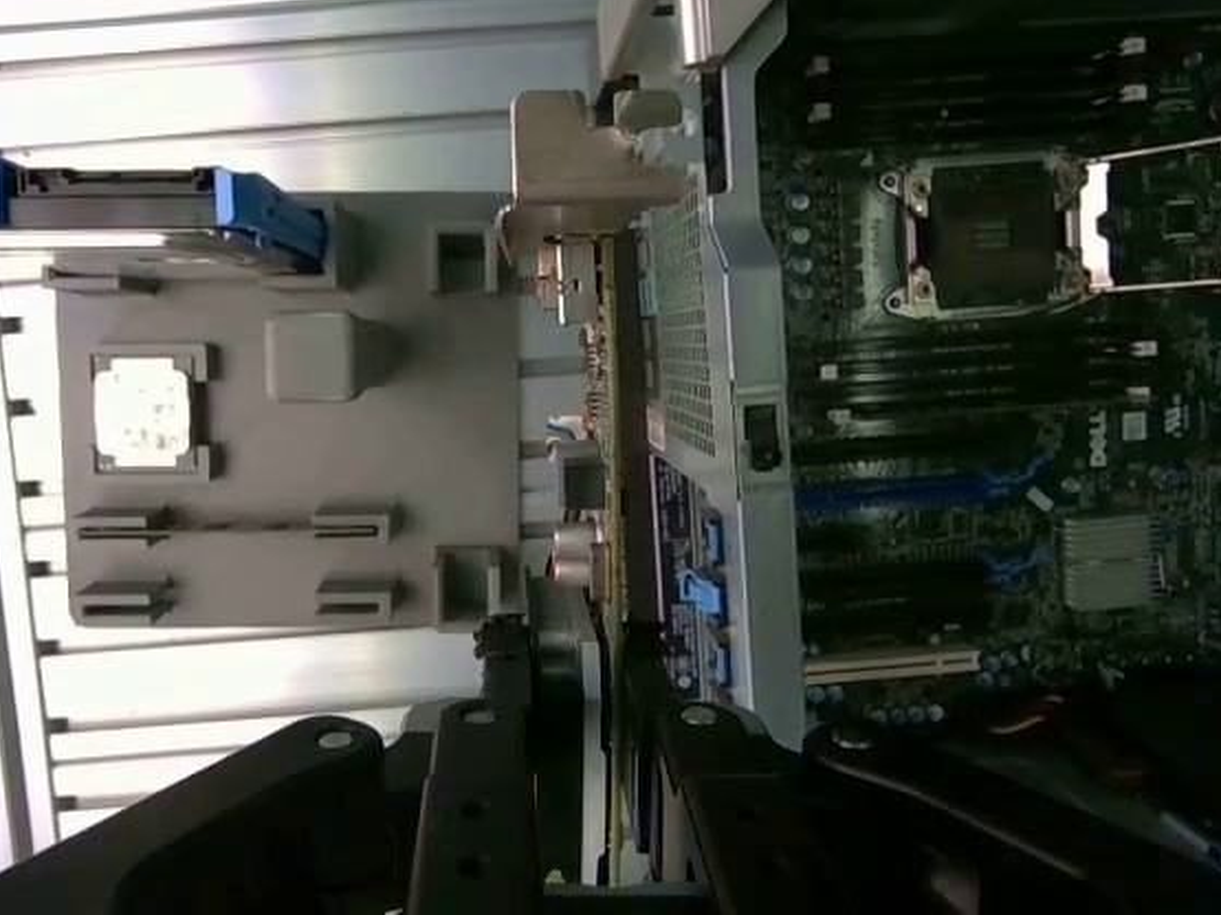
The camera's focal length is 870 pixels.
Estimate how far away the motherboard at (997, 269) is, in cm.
40.6
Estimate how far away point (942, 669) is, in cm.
40.2
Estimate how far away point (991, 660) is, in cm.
41.0
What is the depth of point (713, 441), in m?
0.28
